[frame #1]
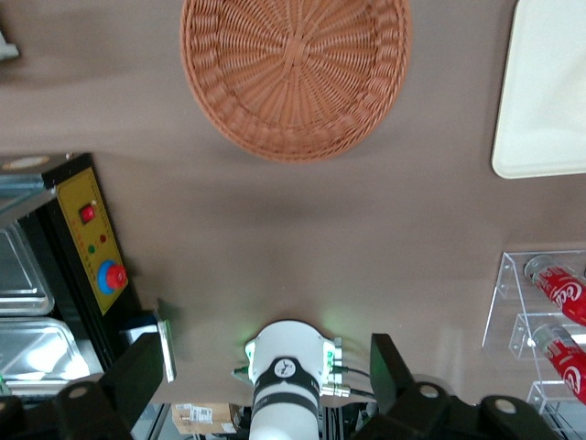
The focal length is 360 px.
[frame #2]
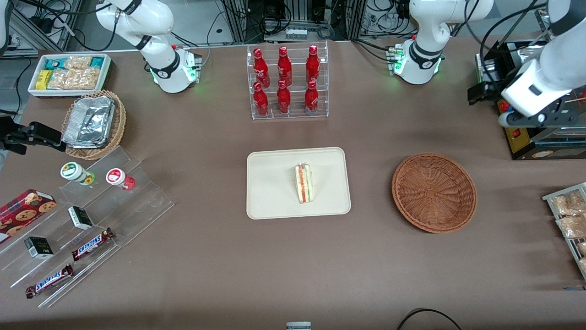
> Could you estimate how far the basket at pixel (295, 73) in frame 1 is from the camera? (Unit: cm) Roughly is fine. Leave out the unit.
50
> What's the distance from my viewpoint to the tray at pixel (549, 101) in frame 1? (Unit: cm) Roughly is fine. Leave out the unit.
51
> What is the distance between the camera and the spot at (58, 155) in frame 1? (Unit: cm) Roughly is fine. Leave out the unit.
57
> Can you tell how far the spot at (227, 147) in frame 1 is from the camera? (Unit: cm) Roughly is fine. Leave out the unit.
57
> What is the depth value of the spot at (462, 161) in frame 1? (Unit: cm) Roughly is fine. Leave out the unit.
56
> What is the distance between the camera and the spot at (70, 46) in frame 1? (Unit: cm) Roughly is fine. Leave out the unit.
51
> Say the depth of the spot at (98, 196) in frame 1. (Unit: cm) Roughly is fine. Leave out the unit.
59
